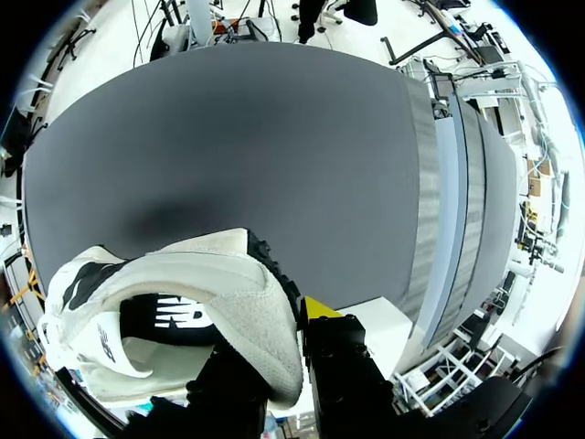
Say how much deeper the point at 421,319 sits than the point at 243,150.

46.3 centimeters.

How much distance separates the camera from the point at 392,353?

37.8 centimeters.

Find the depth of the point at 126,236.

32.1 centimeters.

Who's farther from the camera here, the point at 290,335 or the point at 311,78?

The point at 311,78.

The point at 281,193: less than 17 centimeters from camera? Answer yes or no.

No.

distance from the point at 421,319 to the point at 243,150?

117.2 centimeters.

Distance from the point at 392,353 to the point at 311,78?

71.0 centimeters.

